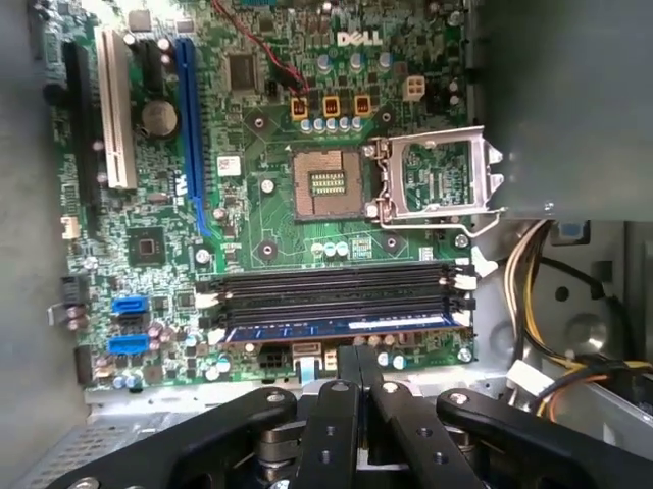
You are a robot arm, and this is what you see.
A string stretched from the surface at (215, 120) to the ram @ (336, 329) would measure 141 mm.
The estimated depth of the motherboard @ (306, 132) from the camera is 238 mm.
A string stretched from the surface at (284, 287) to the motherboard @ (306, 132) would measure 93 mm.
Of the ram @ (336, 329) and the surface at (273, 388), the one with the larger depth is the ram @ (336, 329).
The surface at (187, 20) lies at roughly 230 mm from the camera.
The distance between the lens and the surface at (598, 128) is 147 mm.
The distance between the camera and the surface at (269, 76) comes out to 235 mm.
The scene depth at the surface at (34, 96) is 224 mm.
